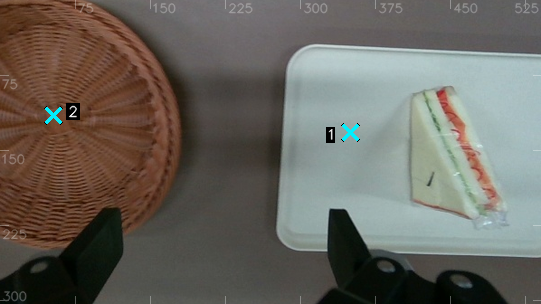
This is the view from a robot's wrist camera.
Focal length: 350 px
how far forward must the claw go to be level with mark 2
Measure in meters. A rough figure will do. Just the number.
0.25
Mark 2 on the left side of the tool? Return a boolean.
true
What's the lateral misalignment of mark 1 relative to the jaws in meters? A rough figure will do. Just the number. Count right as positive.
0.13
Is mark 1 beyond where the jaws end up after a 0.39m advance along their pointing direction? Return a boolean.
false
